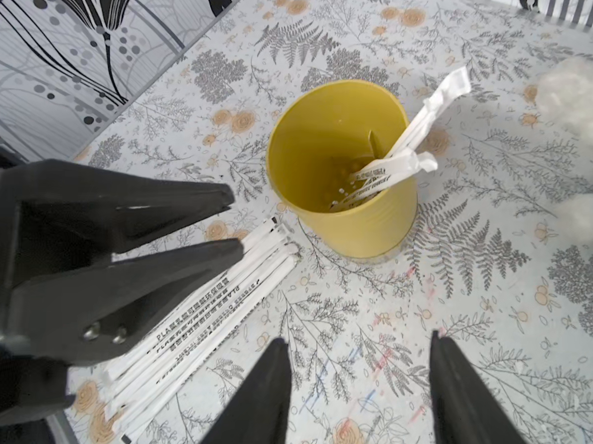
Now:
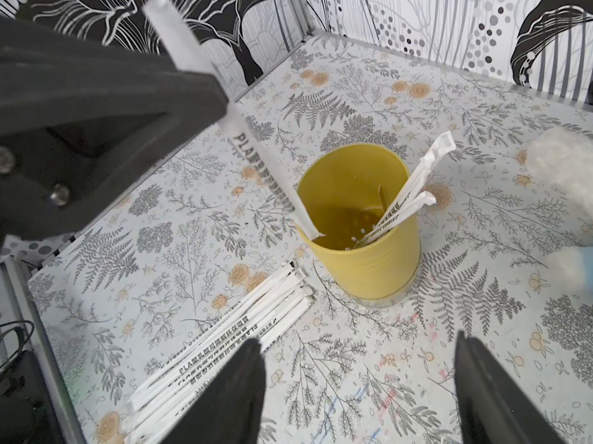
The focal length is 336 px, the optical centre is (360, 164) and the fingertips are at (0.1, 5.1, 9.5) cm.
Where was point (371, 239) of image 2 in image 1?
[361, 196]
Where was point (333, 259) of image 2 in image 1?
[320, 221]
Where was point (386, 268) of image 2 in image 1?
[379, 228]
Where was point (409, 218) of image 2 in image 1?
[405, 180]
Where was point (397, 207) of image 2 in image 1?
[393, 158]
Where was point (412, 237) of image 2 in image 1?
[409, 191]
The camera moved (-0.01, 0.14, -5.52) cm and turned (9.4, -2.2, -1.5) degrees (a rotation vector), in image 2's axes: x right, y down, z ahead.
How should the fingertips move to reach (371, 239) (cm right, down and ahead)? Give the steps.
Same point in image 1: (361, 196)
Lens distortion: small, but non-square pixels can throw off triangulation
Depth by eye ~ 31.8 cm
Right of the camera ~ 1.0 cm
Down from the camera ~ 6.6 cm
From the fingertips = (right, down, depth) - fingertips = (1.0, 6.6, 31.8) - (0.1, 5.1, 9.5) = (0.9, 1.5, 22.3) cm
Would the fingertips close on that exact spot? no
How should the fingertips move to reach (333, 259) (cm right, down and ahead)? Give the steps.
Same point in image 1: (320, 221)
Lens distortion: small, but non-square pixels can throw off triangulation
Depth by eye ~ 28.9 cm
Right of the camera ~ -2.3 cm
Down from the camera ~ 7.6 cm
From the fingertips = (right, down, depth) - fingertips = (-2.3, 7.6, 28.9) - (0.1, 5.1, 9.5) = (-2.4, 2.5, 19.4) cm
Would the fingertips close on that exact spot? no
